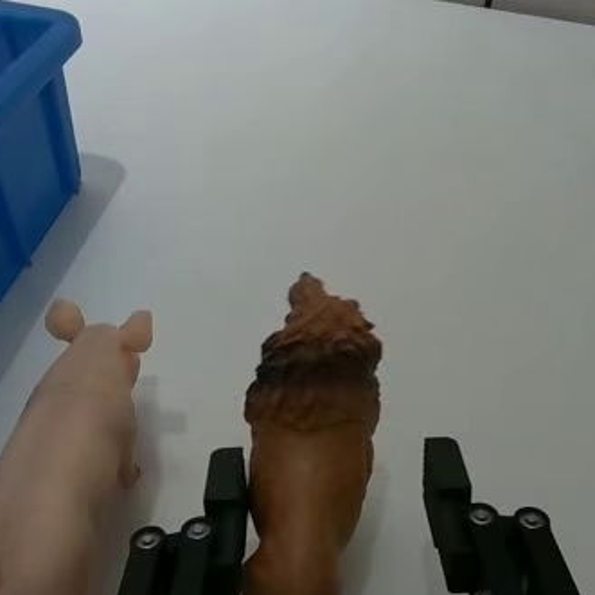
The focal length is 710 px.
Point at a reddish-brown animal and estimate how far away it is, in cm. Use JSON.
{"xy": [315, 398], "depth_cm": 15.8}
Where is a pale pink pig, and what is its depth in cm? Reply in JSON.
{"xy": [58, 486], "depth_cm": 15.7}
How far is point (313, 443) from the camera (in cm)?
15.6
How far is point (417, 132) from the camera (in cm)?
34.9
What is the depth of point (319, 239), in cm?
29.0
